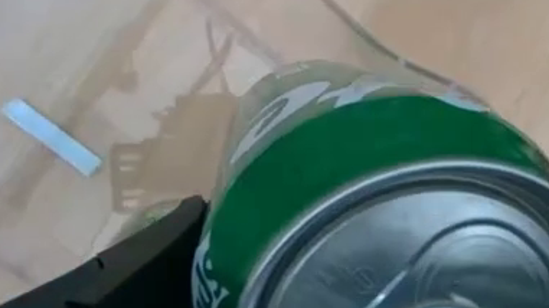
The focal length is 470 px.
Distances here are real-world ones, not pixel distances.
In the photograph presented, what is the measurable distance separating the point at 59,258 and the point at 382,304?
185 mm

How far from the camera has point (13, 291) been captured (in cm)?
21.4

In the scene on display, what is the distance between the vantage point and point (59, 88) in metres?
0.21

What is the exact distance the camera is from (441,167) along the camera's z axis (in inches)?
2.43

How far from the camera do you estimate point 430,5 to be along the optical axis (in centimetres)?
23.0

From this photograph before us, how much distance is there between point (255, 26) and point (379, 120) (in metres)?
0.16

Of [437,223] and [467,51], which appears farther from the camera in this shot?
[467,51]

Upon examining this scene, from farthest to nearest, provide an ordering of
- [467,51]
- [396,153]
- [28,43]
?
[467,51] > [28,43] > [396,153]

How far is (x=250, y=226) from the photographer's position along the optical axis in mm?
71

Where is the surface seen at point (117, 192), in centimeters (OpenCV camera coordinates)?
(-6.9, 1.7, 21.7)

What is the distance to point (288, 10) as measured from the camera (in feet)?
0.73

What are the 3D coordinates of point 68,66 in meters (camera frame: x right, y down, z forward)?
(-0.088, -0.038, 0.211)

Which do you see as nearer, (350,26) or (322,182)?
(322,182)

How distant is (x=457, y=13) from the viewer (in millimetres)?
233

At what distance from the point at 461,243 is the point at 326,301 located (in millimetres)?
21

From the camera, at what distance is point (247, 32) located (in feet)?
0.72

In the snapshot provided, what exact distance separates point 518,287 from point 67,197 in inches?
7.62

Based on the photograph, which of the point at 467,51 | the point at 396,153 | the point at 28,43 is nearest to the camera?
the point at 396,153

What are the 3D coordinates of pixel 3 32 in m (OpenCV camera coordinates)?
(-0.112, -0.051, 0.206)

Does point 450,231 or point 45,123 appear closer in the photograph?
point 450,231

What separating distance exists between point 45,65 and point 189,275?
0.16m

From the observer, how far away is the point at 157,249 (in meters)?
0.08
